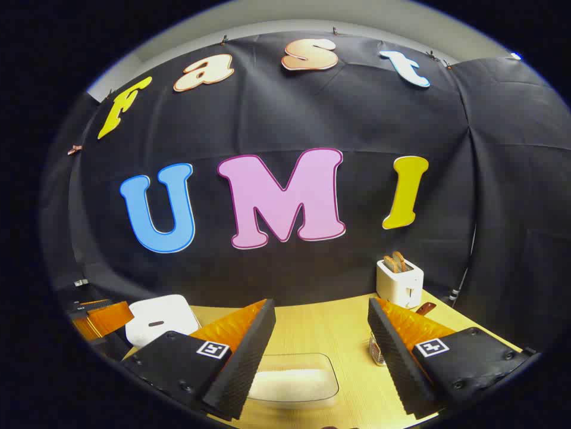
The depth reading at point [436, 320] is 38.1 centimetres.
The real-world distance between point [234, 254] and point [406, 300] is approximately 60.0 centimetres.
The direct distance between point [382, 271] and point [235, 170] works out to 62.8 centimetres.
